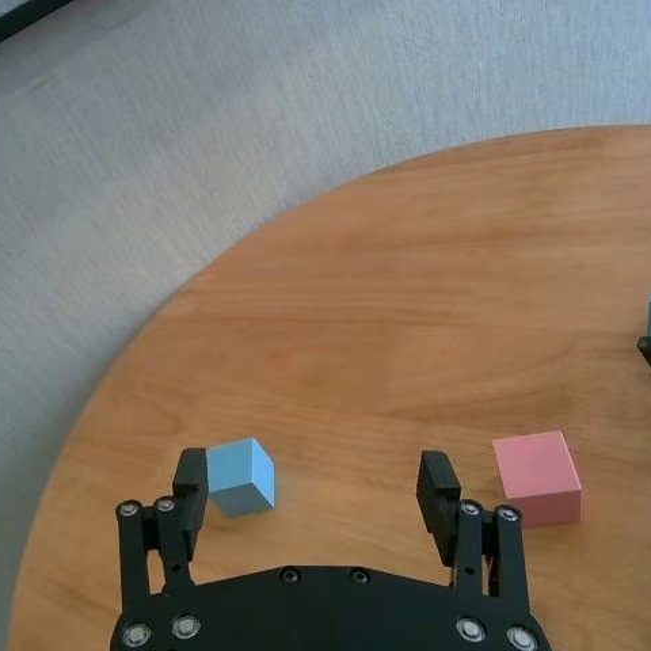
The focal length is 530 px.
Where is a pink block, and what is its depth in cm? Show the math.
Location: (535, 461)
Endpoints: (530, 436), (550, 523)
Span in the image = √((550 − 530)² + (523 − 436)²) = 89 px
Physical span ≈ 3.9 cm
Distance from the camera = focal length × physical span / span in the image = 530 × 3.9 / 89 = 23.2 cm
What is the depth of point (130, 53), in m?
0.41
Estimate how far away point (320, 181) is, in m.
0.56
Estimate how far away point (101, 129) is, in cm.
41.9
